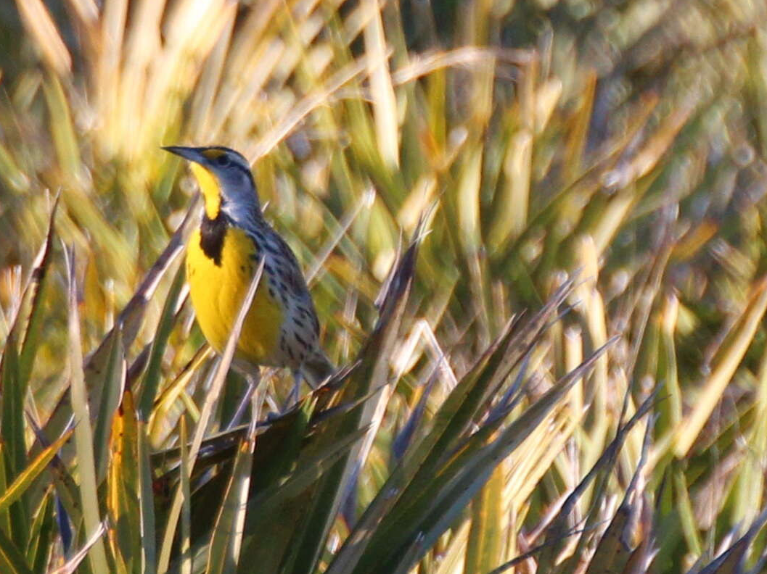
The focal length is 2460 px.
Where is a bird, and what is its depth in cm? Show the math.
Position in the image: (237, 268)
Opposite edges: (198, 148), (296, 385)
Apparent size = sqrt((296 - 198)^2 + (385 - 148)^2) = 256 px
Real size ≈ 19.6 cm
Depth = focal length * real size / apparent size = 2460 * 19.6 / 256 = 188.3 cm
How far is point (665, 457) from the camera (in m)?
1.501
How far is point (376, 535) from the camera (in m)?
1.278
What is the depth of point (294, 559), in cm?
128.3
